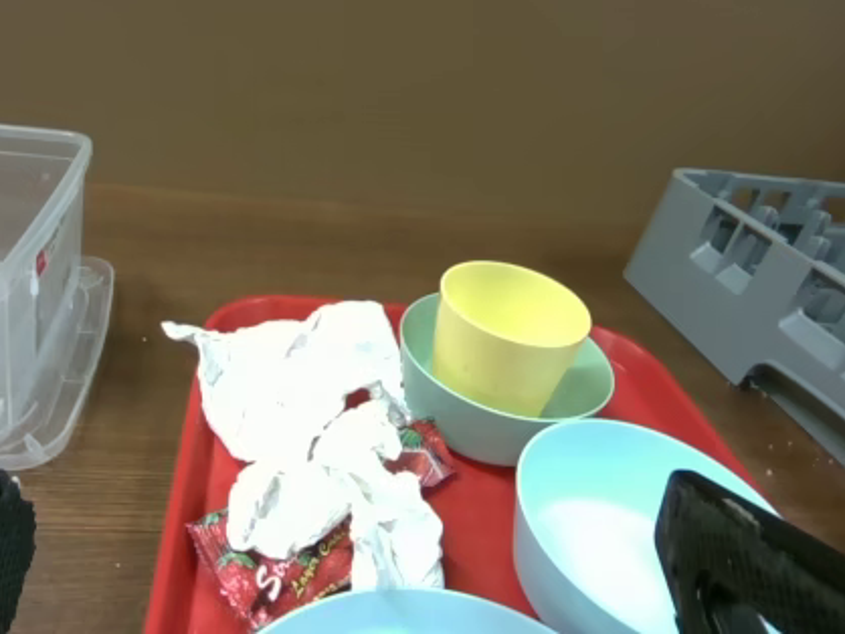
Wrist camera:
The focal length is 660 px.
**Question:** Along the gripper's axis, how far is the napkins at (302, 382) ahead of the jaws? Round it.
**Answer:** around 0.23 meters

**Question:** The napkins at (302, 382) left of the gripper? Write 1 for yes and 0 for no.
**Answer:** 1

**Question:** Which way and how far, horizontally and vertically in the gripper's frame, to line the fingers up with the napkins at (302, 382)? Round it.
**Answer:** 0.02 meters left, then 0.14 meters down

